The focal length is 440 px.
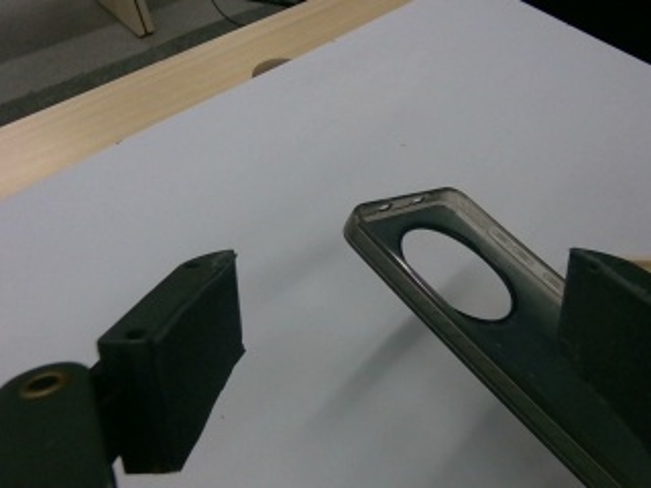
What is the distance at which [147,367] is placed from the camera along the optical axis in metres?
0.067

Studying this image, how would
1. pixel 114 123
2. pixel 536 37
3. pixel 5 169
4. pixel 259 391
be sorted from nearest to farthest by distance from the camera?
pixel 259 391 < pixel 5 169 < pixel 114 123 < pixel 536 37

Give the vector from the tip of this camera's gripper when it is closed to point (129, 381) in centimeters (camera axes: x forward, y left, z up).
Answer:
(-4.4, 4.9, -1.3)

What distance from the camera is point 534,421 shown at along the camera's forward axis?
128 mm

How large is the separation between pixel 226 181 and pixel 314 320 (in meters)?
0.116

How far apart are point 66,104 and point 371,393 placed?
1.099ft

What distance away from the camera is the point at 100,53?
59.87 inches

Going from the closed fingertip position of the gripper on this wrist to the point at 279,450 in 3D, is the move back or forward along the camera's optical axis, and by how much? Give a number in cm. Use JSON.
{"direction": "forward", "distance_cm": 9.3}

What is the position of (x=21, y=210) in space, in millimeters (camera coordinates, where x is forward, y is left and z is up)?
(286, 185, 21)

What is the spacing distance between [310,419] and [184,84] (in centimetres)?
30.3

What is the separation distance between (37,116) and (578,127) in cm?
42.2

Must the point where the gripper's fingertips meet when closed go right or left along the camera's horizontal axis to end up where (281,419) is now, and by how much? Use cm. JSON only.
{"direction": "left", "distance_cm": 4.0}

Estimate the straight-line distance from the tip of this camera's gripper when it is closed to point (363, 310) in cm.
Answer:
13.5

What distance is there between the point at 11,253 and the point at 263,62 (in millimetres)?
251

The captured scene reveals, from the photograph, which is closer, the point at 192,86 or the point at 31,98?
the point at 192,86

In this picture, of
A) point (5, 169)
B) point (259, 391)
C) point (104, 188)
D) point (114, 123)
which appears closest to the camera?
point (259, 391)

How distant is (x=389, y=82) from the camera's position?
357 millimetres

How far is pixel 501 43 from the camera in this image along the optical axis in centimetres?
38.6

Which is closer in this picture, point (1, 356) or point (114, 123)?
point (1, 356)

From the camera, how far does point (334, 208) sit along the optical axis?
0.933 feet

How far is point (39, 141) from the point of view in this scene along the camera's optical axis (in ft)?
1.148

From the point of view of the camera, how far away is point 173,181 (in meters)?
0.298

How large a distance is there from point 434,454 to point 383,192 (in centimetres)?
16.1

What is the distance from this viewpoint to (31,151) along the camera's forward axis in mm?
343

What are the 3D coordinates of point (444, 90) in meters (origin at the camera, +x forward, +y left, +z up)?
(0.349, -0.097, 0.124)

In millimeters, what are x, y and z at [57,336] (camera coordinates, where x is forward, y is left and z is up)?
(239, 137, -48)

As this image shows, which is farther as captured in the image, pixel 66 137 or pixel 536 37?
pixel 536 37
